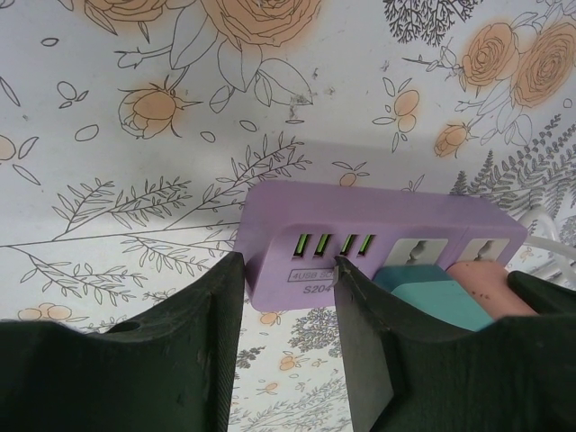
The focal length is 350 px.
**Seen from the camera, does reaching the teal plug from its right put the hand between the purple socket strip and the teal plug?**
no

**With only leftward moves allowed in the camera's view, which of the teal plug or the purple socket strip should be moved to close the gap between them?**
the teal plug

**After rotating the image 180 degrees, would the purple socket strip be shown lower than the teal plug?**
yes

